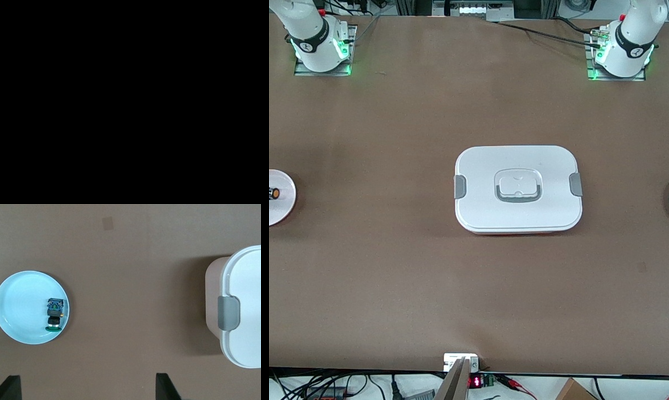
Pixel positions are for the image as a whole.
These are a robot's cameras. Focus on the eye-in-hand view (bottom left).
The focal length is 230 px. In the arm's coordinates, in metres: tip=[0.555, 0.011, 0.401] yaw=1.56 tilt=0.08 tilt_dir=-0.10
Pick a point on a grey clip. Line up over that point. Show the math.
Grey clip: pixel (229, 315)
Where the gripper would land: (101, 289)
Error right in the image ≈ 0.232 m
Error up in the image ≈ -0.025 m
Image right, in the arm's axes = (cos(yaw), sin(yaw)) = (cos(1.56), sin(1.56)) = (0.011, 1.000)
Image up, in the arm's axes = (-sin(yaw), cos(yaw)) = (-1.000, 0.011)
Move = error right × image right + error up × image up = 0.232 × (0.011, 1.000) + (-0.025) × (-1.000, 0.011) = (0.028, 0.232) m
New position = tip + move = (0.555, 0.011) + (0.028, 0.232) = (0.583, 0.243) m
Distance to move = √(0.028² + 0.232²) = 0.234 m
Lined up already (within 0.02 m)? 0.234 ≥ 0.02, so no
